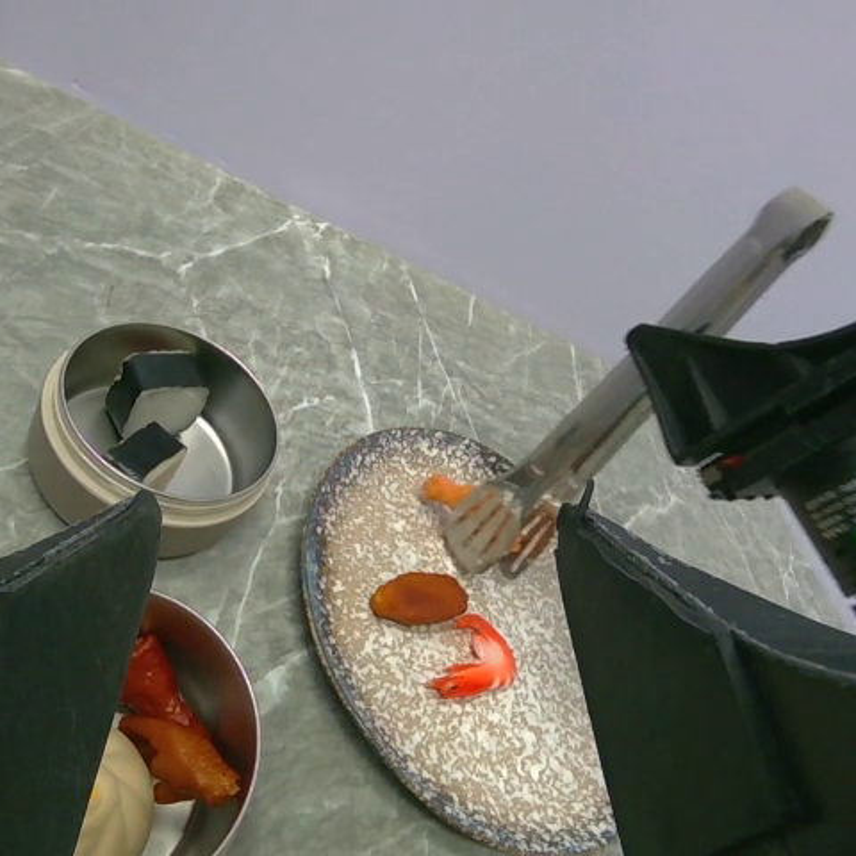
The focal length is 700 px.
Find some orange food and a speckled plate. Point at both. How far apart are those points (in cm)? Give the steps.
Orange food: pixel (414, 598), depth ≈ 39.5 cm
Speckled plate: pixel (502, 762), depth ≈ 37.8 cm
Gap in the image plane ≈ 9.8 cm
Depth gap = 39.5 - 37.8 = 1.7 cm
Total distance = sqrt(gap in the image plane^2 + depth gap^2) = sqrt(9.8^2 + 1.7^2) = 9.9 cm
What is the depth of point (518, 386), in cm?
67.0
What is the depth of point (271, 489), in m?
0.415
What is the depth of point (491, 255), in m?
0.712
